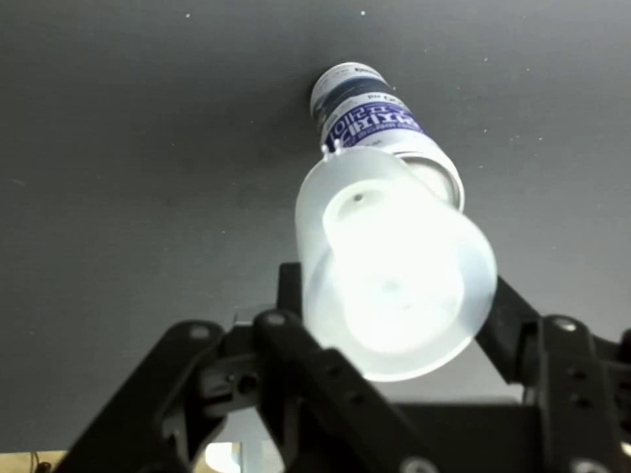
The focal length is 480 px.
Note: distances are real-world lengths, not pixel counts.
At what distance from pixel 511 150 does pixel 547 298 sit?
0.188 m

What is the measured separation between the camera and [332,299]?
142 mm

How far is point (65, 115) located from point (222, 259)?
0.583 ft

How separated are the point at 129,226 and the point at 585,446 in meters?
0.408

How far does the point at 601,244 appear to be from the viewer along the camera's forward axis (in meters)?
0.485

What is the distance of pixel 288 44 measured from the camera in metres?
0.354

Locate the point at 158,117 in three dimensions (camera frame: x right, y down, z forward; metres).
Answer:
(-0.123, -0.093, 0.374)

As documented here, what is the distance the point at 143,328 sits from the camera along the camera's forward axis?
48.9 centimetres

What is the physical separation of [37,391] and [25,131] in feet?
1.008

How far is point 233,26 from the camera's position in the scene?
0.344m

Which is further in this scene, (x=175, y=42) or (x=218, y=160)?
(x=218, y=160)

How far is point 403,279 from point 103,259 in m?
0.372

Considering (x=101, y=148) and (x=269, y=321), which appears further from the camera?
(x=101, y=148)

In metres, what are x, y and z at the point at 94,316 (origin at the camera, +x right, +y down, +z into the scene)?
(-0.221, 0.080, 0.475)

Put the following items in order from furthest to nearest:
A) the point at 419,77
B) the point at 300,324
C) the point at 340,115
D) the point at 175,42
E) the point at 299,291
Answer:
the point at 419,77, the point at 175,42, the point at 340,115, the point at 299,291, the point at 300,324

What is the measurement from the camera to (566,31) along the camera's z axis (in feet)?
1.214

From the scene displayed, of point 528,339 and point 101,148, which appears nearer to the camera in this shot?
point 528,339

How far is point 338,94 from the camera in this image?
0.309 meters

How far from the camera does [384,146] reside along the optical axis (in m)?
0.225

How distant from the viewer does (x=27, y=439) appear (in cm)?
55.9

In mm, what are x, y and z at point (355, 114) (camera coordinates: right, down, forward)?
(22, -68, 270)

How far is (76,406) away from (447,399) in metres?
0.433

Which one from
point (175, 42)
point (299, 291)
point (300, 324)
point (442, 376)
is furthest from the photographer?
point (442, 376)
